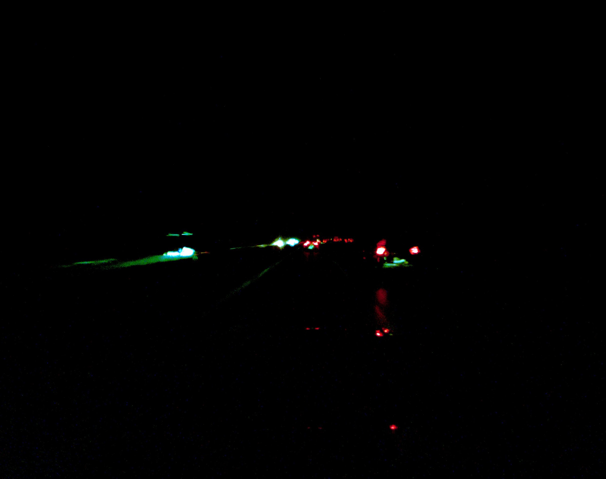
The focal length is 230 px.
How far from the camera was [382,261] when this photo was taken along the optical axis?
8.45 metres

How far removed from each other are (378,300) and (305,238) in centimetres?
2314

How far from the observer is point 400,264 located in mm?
8142

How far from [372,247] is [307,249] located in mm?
18488

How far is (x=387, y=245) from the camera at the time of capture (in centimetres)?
844

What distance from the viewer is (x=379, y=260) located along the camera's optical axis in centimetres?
850

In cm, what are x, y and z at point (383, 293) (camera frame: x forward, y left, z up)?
(646, -217, -155)

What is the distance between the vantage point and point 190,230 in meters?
31.6

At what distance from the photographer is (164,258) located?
822 centimetres

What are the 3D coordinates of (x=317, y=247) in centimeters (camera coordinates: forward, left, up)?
(2891, -134, -121)

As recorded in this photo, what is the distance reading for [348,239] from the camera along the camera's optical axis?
72390 mm

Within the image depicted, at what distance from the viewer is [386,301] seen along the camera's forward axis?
5.72 meters

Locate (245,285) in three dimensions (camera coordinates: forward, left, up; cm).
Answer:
(794, 216, -163)

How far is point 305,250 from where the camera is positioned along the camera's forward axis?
94.8 ft
